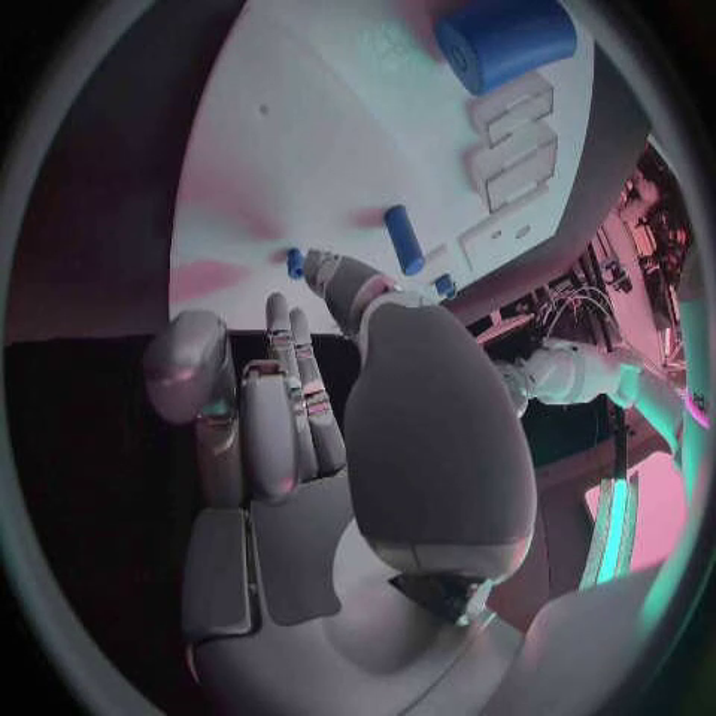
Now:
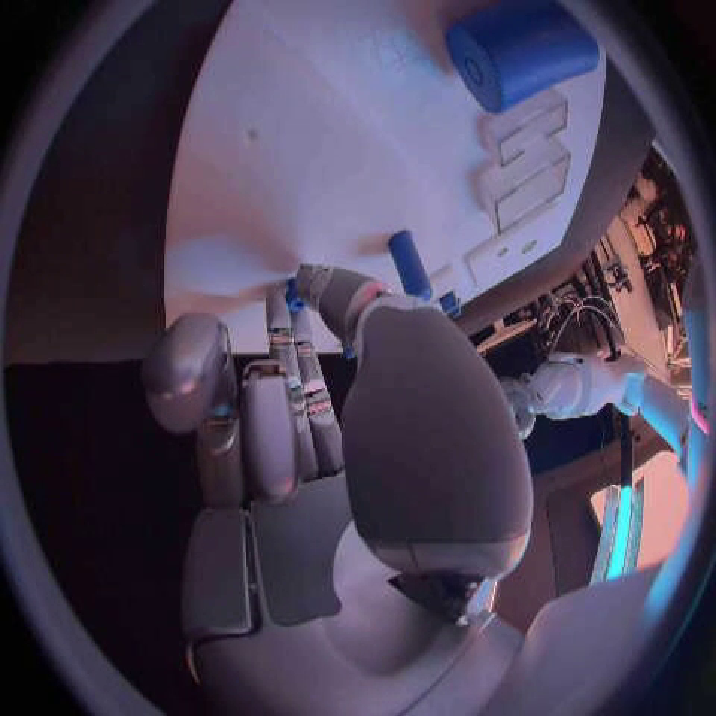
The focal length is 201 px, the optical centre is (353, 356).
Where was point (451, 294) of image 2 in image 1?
[446, 277]
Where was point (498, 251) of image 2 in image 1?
[492, 234]
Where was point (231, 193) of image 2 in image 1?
[240, 165]
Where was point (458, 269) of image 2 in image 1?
[453, 251]
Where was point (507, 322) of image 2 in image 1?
[504, 315]
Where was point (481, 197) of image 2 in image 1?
[472, 178]
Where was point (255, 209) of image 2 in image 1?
[261, 181]
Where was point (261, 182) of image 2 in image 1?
[268, 156]
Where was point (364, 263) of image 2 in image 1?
[363, 238]
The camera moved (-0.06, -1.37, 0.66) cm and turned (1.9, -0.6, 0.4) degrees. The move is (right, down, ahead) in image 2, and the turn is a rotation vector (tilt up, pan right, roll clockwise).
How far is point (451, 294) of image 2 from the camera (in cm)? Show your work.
Same point in image 1: (446, 277)
Lens distortion: too large to triangulate
Depth ≈ 23.9 cm
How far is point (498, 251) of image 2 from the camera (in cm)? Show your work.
Same point in image 1: (492, 234)
Lens distortion: too large to triangulate
Depth ≈ 17.5 cm
